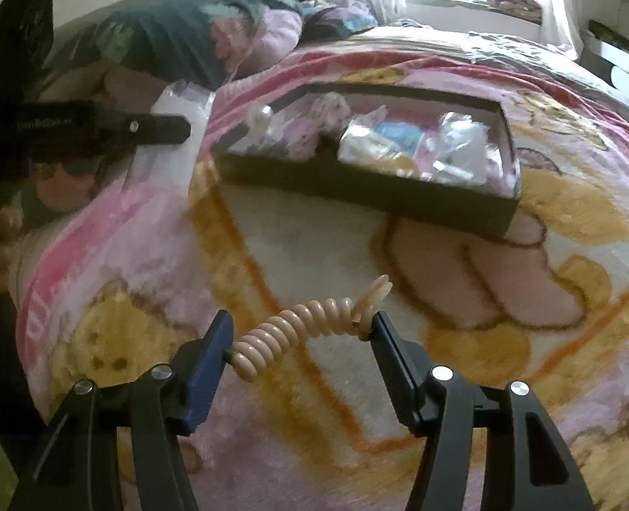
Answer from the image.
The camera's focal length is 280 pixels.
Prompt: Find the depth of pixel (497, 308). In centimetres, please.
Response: Roughly 15.0 cm.

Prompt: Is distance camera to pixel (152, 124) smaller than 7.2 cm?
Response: No.

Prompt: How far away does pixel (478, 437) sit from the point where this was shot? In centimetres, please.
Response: Roughly 10.2 cm.

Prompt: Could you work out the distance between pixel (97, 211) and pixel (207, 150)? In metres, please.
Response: Roughly 0.194 m.

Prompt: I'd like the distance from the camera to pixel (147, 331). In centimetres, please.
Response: Roughly 17.6 cm.

